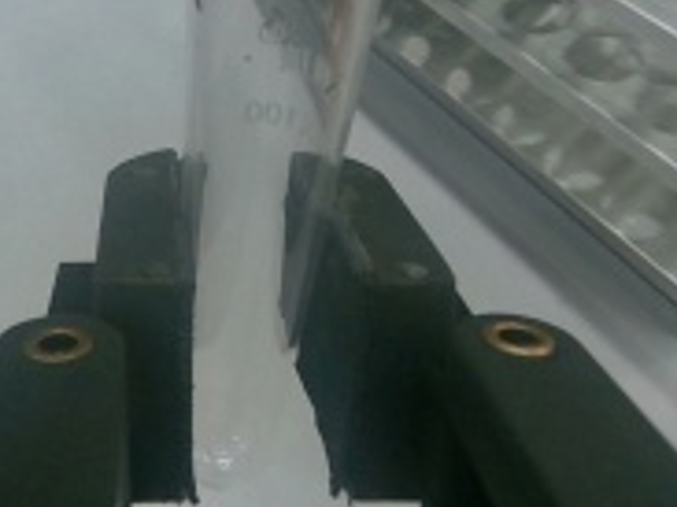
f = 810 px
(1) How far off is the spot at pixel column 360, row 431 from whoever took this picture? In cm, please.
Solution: 8.5
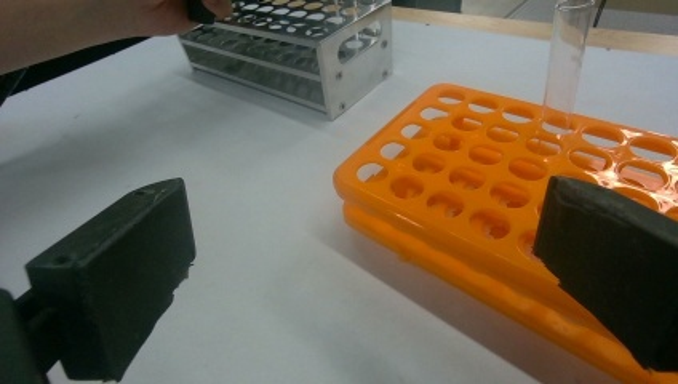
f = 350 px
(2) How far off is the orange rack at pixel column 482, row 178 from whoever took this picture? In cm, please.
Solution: 17.9
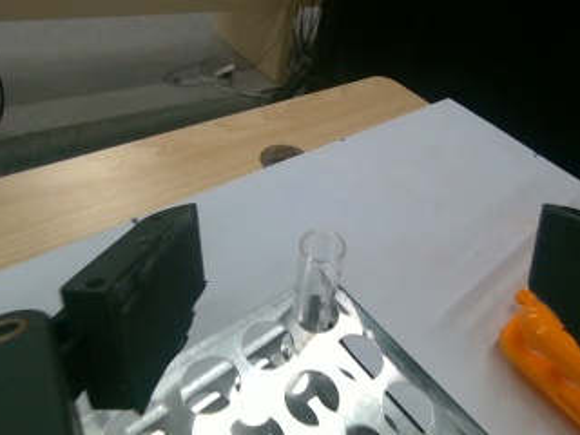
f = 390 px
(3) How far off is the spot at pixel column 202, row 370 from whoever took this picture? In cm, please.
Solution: 13.1
